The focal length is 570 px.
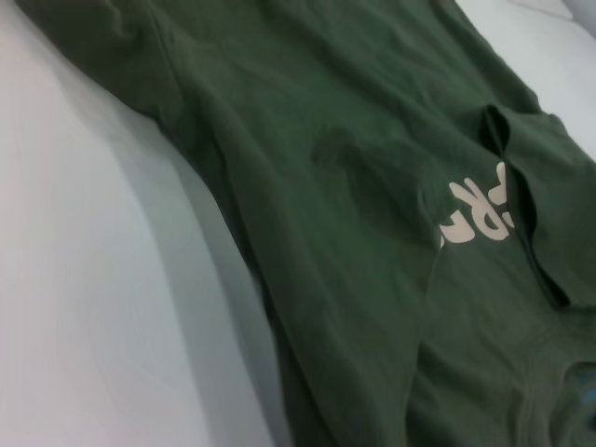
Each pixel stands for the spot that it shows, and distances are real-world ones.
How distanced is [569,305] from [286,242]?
8.81 inches

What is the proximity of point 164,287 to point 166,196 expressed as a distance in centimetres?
4.7

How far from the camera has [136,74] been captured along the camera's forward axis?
10.54 inches

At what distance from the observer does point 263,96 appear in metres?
0.322

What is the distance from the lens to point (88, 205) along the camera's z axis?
229 millimetres

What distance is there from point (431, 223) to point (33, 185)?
0.602 ft

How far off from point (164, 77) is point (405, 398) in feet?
0.590

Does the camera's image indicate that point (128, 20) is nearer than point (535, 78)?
Yes

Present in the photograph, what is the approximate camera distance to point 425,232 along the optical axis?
0.938 ft

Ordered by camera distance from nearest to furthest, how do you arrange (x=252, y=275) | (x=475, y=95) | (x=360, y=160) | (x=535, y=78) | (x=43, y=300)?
(x=43, y=300) < (x=252, y=275) < (x=360, y=160) < (x=475, y=95) < (x=535, y=78)

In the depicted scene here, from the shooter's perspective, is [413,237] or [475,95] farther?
[475,95]

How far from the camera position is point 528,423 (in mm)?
284

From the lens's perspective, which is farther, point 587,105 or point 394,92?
point 587,105

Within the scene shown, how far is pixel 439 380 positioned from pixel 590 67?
2.052ft

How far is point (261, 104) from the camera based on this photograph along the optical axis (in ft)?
1.034

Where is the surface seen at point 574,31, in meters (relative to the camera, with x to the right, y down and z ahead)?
(0.393, -0.273, 0.797)

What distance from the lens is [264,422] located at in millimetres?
215

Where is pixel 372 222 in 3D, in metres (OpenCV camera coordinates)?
(0.041, -0.002, 0.290)

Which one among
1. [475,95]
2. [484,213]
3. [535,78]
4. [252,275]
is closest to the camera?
[252,275]

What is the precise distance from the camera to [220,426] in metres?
0.205

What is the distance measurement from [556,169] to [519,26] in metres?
0.313

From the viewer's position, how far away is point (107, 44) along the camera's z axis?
0.268 m

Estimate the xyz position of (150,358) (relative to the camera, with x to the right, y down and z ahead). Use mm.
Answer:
(-51, 48, 206)
